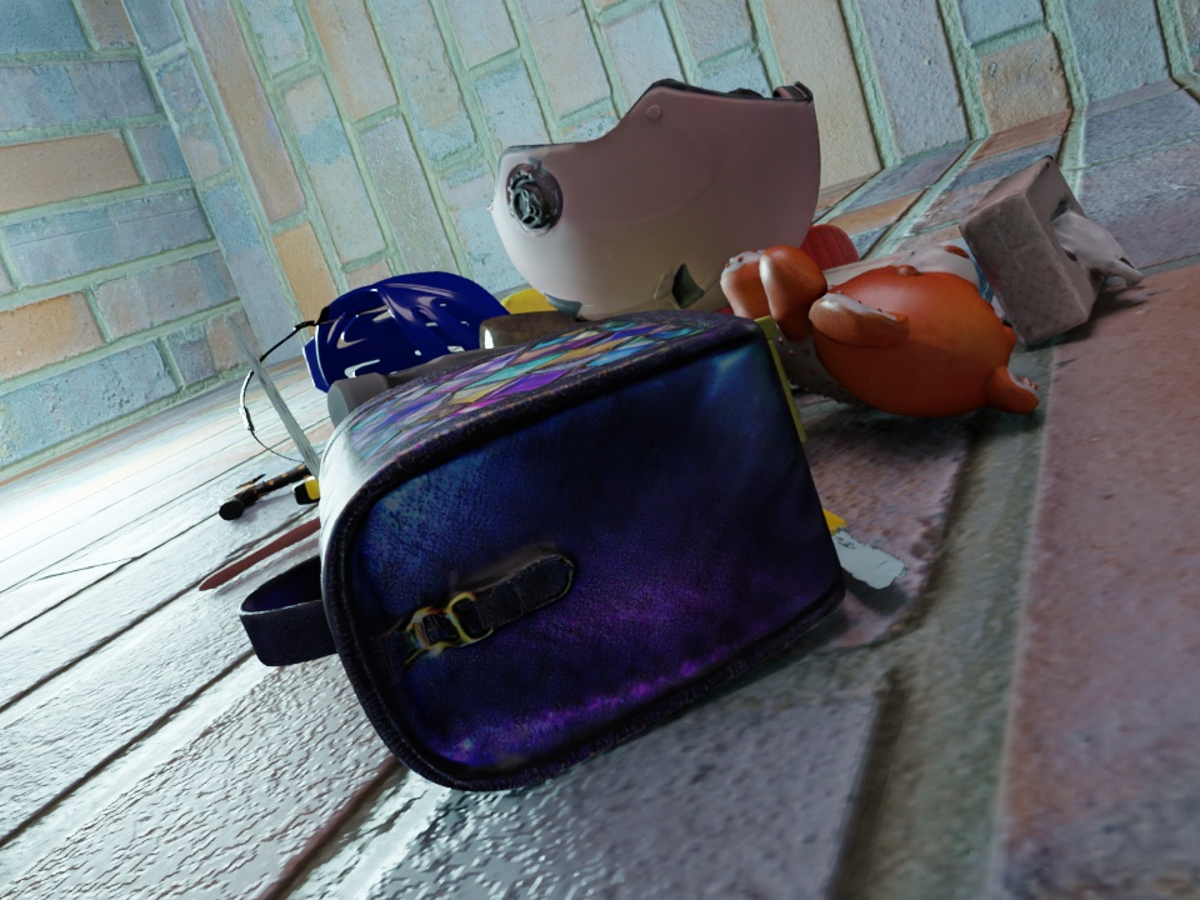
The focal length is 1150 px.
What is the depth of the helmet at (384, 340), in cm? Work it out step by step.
Opposite edges: (263, 362), (490, 294)
Actual span ≈ 21.1 cm
Span in the image = √((490 - 263)² + (362 - 294)²) = 237 px
Distance from the camera = focal length · actual span / span in the image = 1150 · 21.1 / 237 = 102.4 cm
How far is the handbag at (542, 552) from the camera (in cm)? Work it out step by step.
Opposite edges: (259, 659), (802, 442)
Actual span ≈ 24.2 cm
Span in the image = √((802 - 259)² + (659 - 442)²) = 585 px
Distance from the camera = focal length · actual span / span in the image = 1150 · 24.2 / 585 = 47.6 cm
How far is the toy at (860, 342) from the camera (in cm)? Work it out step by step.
Opposite edges: (722, 274), (1037, 405)
Actual span ≈ 18.7 cm
Span in the image = √((1037 - 722)² + (405 - 274)²) = 341 px
Distance from the camera = focal length · actual span / span in the image = 1150 · 18.7 / 341 = 63.1 cm
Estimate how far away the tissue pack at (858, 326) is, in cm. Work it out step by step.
Opposite edges: (732, 311), (996, 303)
Actual span ≈ 18.4 cm
Span in the image = √((996 - 732)² + (311 - 303)²) = 264 px
Distance from the camera = focal length · actual span / span in the image = 1150 · 18.4 / 264 = 80.2 cm
